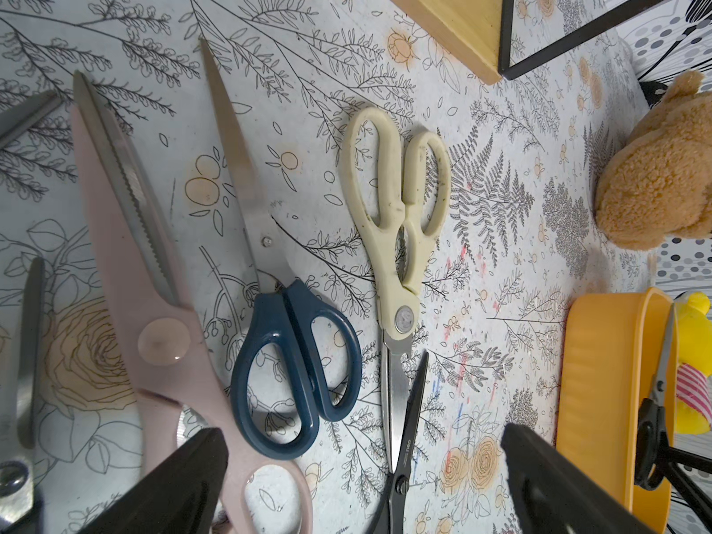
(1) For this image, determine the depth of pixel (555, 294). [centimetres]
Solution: 31.1 cm
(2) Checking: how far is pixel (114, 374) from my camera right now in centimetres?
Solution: 10.9 cm
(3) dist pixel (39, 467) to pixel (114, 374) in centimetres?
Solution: 3.1 cm
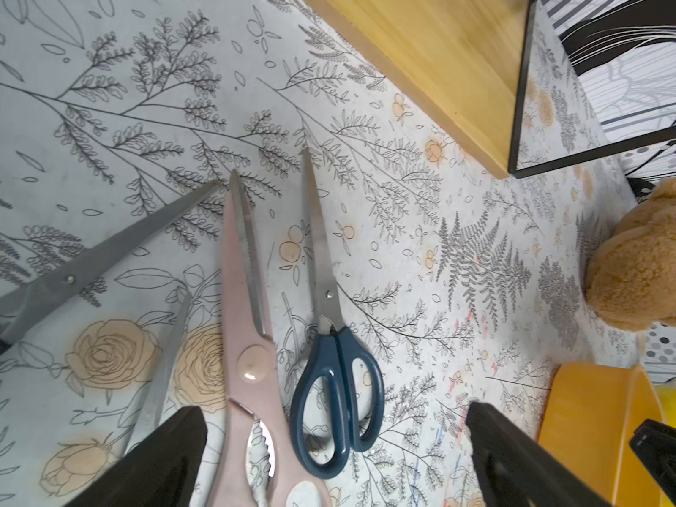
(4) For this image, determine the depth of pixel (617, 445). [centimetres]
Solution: 25.3 cm
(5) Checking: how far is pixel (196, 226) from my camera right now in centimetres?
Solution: 13.2 cm
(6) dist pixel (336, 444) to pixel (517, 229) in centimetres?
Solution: 26.5 cm
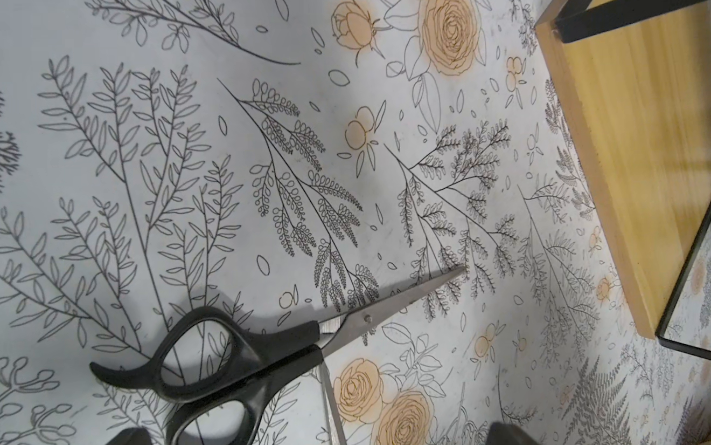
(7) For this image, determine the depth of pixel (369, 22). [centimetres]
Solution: 14.8 cm
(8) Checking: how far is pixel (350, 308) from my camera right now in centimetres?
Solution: 15.6 cm
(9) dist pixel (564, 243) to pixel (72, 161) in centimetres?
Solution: 27.3 cm
